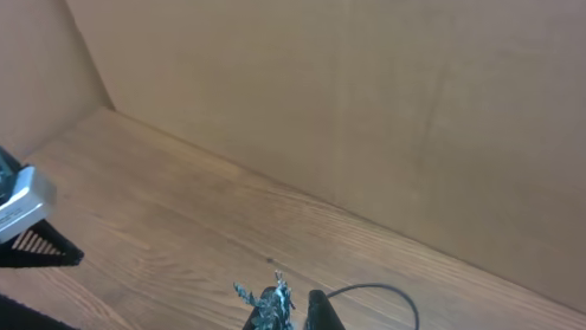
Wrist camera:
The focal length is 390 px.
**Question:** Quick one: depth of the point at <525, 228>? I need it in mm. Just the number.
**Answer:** 554

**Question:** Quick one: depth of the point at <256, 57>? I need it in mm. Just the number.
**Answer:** 641

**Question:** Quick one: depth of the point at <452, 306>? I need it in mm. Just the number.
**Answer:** 615

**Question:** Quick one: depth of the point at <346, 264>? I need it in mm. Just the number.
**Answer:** 686

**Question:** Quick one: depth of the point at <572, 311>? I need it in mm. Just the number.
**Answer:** 592

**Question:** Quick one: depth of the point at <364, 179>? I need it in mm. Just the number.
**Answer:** 680

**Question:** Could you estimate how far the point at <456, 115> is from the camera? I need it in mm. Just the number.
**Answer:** 500

